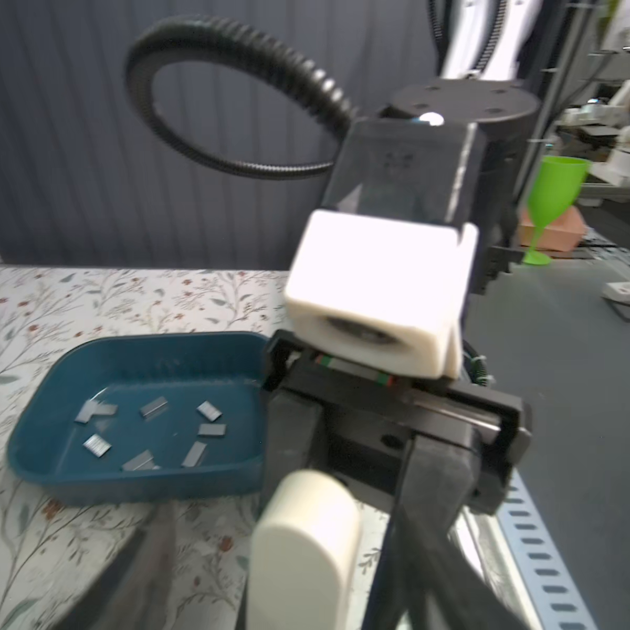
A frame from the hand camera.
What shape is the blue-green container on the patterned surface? It is a rectangle with rounded corners.
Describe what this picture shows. A black and white robot gripper is in front of a floral-patterned surface, with a teal tray of small grey metallic pieces on the left and a green goblet in the background on the right.
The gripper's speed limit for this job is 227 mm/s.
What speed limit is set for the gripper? 227 mm/s
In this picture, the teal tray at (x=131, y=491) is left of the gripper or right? left
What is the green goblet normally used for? Holding a drink
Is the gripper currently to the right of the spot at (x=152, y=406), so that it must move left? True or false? true
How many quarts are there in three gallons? There are 12 quarts in three gallons.
